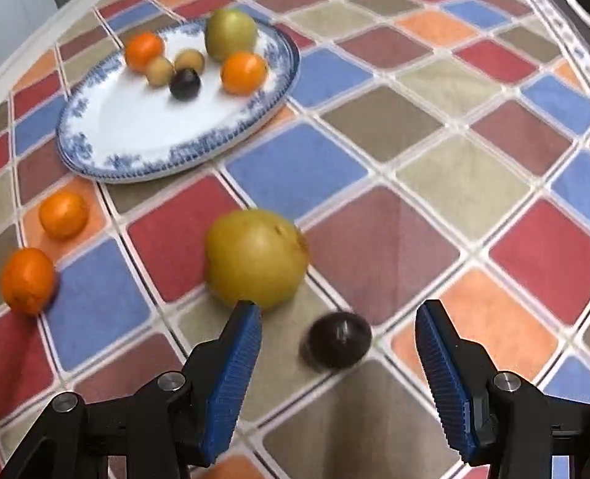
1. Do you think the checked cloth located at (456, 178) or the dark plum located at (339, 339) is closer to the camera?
the dark plum
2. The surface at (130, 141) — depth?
10.4 inches
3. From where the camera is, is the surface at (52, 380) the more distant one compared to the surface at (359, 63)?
no
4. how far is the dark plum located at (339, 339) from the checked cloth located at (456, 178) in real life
5.2 inches
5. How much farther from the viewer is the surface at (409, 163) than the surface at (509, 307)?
2.2 inches
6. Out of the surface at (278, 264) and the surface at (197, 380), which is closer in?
the surface at (197, 380)
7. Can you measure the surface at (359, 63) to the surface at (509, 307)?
9.0 inches
